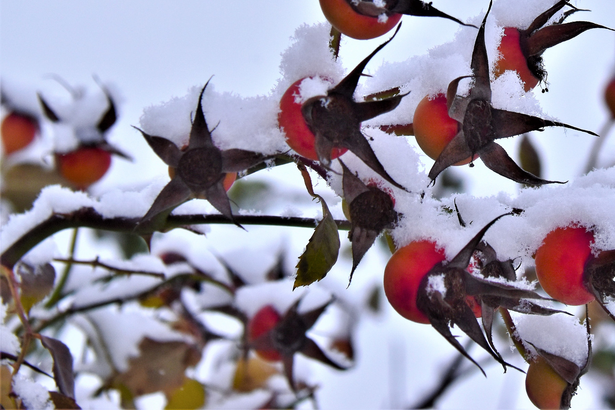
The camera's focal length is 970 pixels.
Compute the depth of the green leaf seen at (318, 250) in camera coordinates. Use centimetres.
It's roughly 19 cm from the lens.
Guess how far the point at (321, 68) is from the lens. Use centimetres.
Somewhere near 19 cm.
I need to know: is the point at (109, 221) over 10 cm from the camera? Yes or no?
yes
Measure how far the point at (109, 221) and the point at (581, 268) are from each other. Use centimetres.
Roughly 10 cm.
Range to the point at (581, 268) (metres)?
The depth is 0.18 m.
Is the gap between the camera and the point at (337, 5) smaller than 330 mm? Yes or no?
yes
